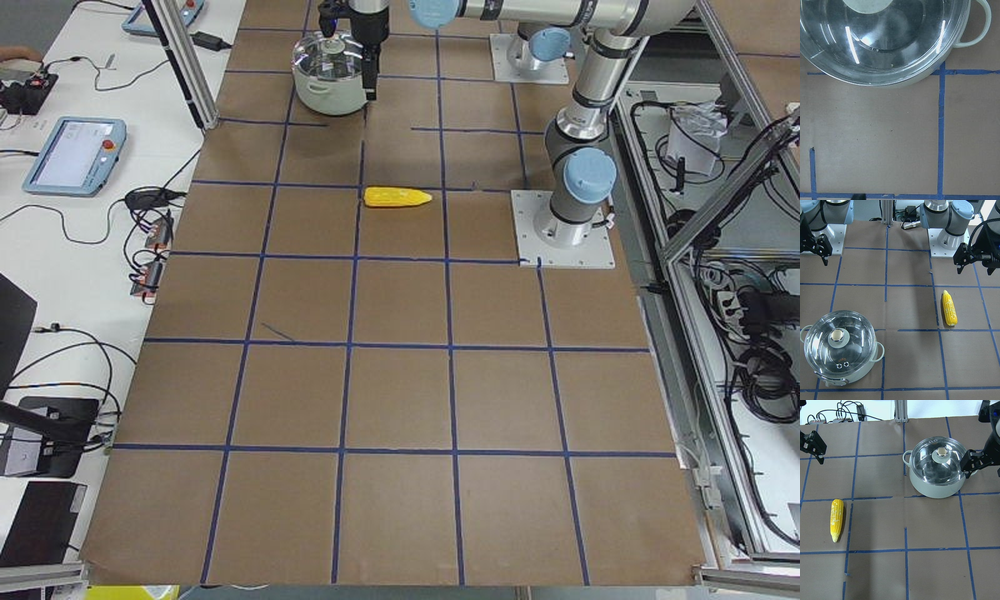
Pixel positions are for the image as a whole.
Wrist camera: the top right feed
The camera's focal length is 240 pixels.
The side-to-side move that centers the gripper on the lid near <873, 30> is 9 centimeters to the left.
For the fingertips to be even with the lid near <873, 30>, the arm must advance 27 centimeters.
